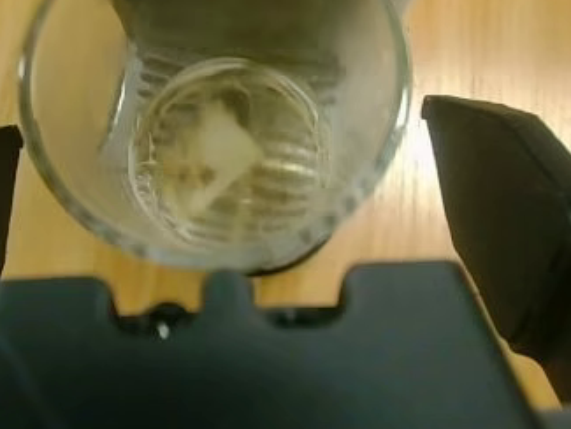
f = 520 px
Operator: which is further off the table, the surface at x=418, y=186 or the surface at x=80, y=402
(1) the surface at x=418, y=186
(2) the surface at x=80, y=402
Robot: 2
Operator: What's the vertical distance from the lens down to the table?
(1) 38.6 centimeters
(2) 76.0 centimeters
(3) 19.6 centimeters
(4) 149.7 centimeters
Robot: 3
